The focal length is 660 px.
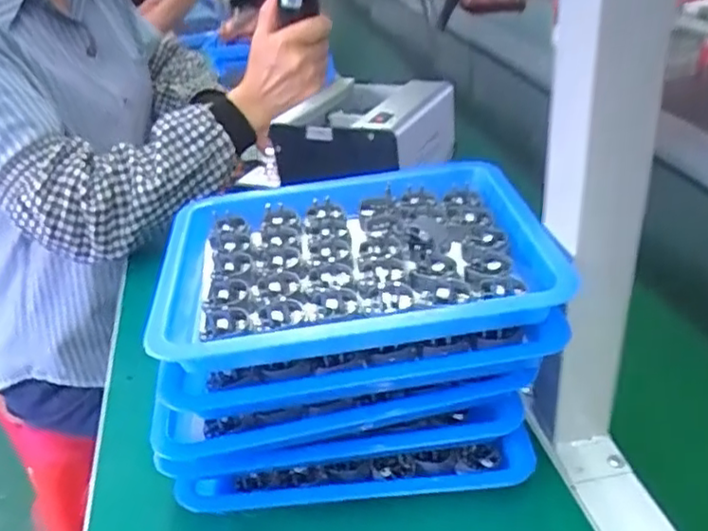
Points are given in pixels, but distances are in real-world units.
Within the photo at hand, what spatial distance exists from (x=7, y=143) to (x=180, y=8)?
1035mm

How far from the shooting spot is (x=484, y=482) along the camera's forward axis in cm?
38.4

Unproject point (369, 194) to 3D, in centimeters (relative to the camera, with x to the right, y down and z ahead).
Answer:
(1.1, -5.0, 46.2)

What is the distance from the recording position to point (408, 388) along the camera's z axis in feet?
1.165

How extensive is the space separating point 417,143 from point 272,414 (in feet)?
1.208

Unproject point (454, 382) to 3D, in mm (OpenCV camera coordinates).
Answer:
(55, 64, 356)

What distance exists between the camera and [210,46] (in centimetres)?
135.4

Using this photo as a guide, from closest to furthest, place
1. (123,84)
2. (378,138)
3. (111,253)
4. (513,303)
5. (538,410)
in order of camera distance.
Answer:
(513,303)
(538,410)
(378,138)
(111,253)
(123,84)

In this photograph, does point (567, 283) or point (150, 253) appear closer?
point (567, 283)

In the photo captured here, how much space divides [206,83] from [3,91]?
36.0 centimetres

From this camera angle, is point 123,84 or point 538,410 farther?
point 123,84

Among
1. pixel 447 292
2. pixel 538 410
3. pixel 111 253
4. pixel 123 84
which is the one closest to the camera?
pixel 447 292

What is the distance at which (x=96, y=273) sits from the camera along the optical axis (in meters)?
0.742

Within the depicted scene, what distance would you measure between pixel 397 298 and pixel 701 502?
318 mm

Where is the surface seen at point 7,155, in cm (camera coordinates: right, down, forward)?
(-33.5, -10.6, 63.2)

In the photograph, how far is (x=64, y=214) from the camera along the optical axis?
25.12 inches

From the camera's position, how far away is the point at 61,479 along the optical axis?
0.977 m

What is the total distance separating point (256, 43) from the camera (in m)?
0.721

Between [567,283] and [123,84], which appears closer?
[567,283]

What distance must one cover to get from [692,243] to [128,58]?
96.8 cm

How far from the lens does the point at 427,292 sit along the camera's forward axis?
0.357 meters

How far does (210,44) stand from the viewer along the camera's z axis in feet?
4.447

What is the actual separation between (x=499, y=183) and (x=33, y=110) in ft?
1.593
